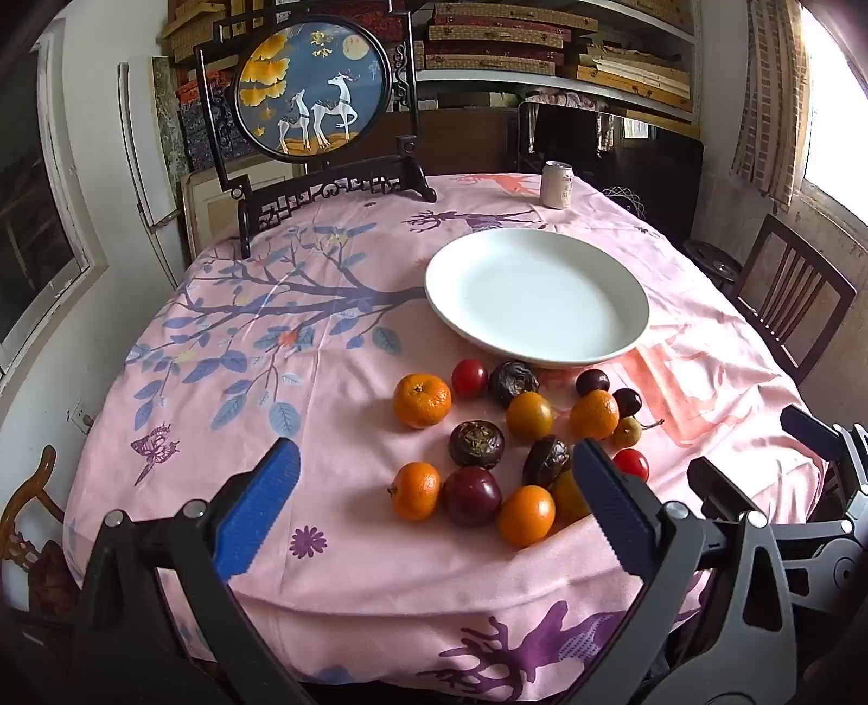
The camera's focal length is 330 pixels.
Find the true width of the small red fruit @ 468,375. Report lengths in centimetres. Digits only. Answer: 2.9
What's the range from the camera to the white plate in centimetres? Digits only. Answer: 37.2
Which is at less depth: the drink can or the dark plum-like fruit @ 468,493? Answer: dark plum-like fruit
